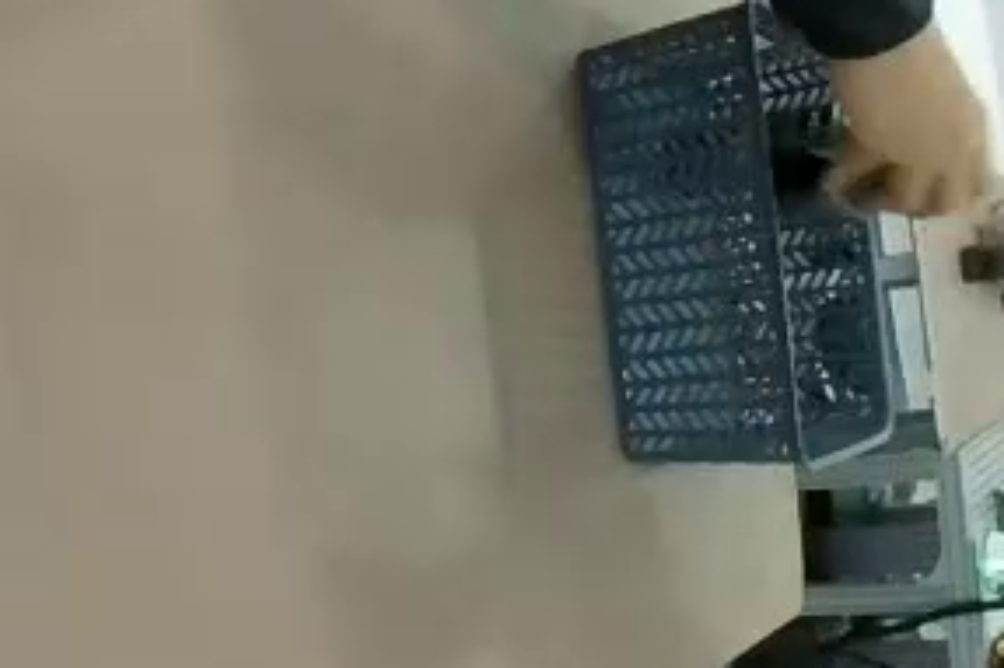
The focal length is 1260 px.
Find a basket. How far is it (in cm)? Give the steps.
Position in the image: (746, 302)
Edge pixels: (710, 16), (766, 461)
Size in the image = sqrt((766 - 710)^2 + (461 - 16)^2) = 449 px
True size ≈ 27.8 cm
Distance from the camera = focal length * true size / size in the image = 1260 * 27.8 / 449 = 78.0 cm
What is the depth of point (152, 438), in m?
0.49
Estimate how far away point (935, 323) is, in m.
2.56
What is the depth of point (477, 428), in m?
0.69
